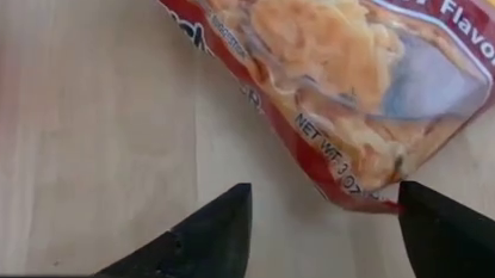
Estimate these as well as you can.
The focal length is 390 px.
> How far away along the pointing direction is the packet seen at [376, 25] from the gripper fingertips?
approx. 0.008 m
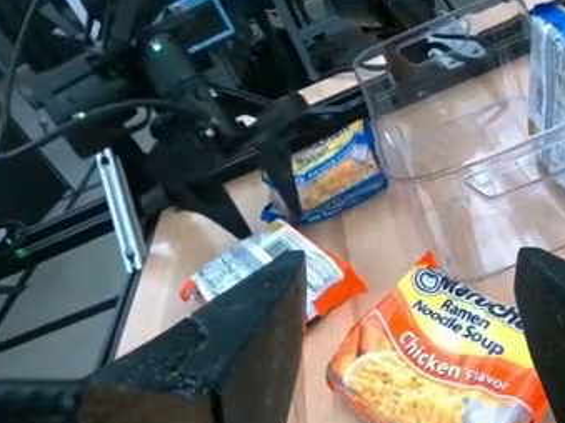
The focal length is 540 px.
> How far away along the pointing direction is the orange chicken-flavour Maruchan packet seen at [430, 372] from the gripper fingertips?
approx. 0.150 m
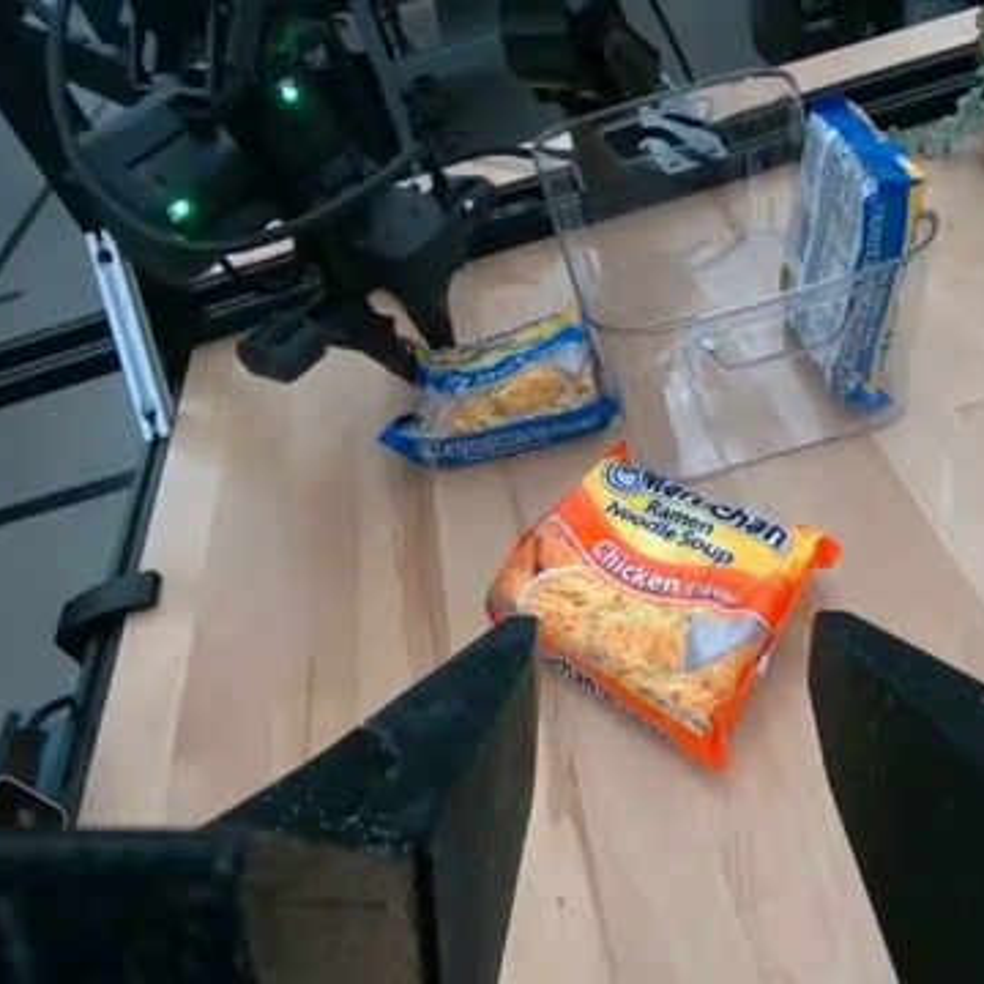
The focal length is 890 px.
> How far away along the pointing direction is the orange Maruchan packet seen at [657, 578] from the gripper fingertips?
approx. 0.252 m
